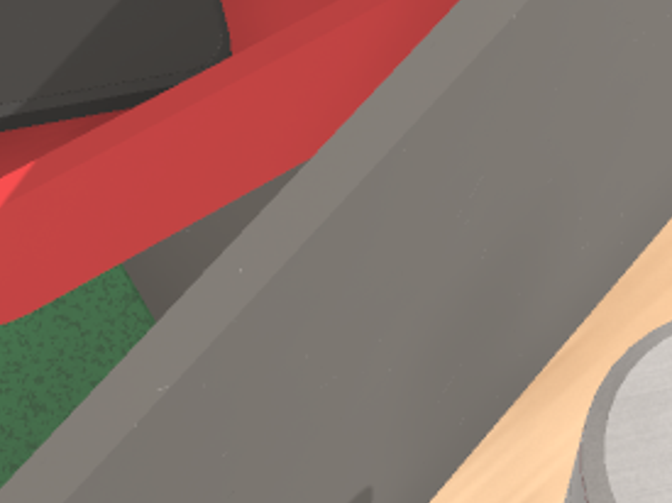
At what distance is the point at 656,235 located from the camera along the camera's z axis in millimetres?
615

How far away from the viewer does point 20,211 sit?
1.529 feet

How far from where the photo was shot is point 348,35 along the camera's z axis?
0.490 m

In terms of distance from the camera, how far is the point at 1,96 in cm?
50.9

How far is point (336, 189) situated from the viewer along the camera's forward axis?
0.376 metres
